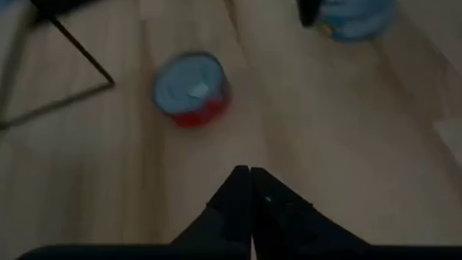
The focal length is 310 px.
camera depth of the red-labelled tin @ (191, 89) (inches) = 13.2
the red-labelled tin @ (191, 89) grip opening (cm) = 7.8
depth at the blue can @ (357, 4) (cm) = 32.7
